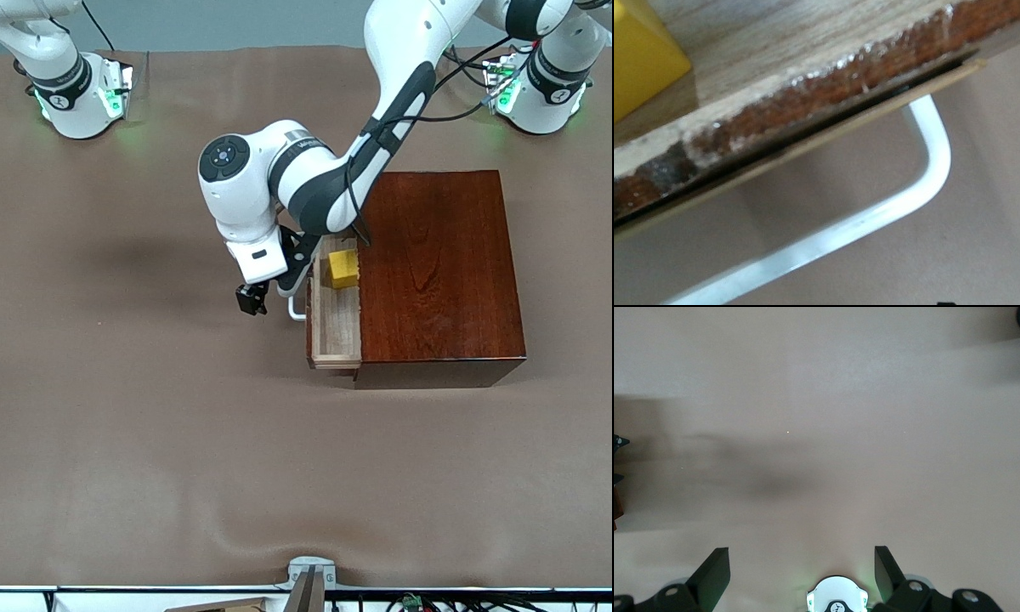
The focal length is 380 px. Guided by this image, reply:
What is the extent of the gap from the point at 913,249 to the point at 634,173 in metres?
0.209

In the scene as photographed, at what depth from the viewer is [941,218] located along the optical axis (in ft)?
0.851

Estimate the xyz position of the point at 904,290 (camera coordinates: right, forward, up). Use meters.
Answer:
(0.062, 0.256, -0.097)

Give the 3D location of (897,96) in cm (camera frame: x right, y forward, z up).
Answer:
(2.5, 11.6, 1.7)

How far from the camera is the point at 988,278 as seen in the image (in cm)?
25.5

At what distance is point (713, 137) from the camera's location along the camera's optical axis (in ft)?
0.303

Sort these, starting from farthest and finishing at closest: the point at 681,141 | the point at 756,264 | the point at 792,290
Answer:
1. the point at 792,290
2. the point at 756,264
3. the point at 681,141

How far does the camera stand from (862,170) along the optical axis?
0.263m

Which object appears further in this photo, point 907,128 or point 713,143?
point 907,128

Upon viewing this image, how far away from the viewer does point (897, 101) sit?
0.386ft

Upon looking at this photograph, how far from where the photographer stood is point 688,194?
118 mm

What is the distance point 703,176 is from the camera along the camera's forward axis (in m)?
0.101

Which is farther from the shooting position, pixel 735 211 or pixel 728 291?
pixel 735 211

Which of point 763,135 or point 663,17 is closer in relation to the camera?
point 763,135

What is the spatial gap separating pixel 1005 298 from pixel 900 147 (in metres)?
0.133

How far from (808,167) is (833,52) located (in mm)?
177

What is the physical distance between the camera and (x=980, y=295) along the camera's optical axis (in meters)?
0.254

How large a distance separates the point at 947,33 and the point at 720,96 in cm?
12.8

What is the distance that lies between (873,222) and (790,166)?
150 millimetres

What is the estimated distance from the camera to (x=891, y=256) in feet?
0.847

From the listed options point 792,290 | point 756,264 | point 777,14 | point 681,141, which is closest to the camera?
point 681,141

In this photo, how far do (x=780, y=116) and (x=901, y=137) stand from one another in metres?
0.185

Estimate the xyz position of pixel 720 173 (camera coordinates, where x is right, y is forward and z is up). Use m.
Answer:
(-0.028, 0.113, -0.006)
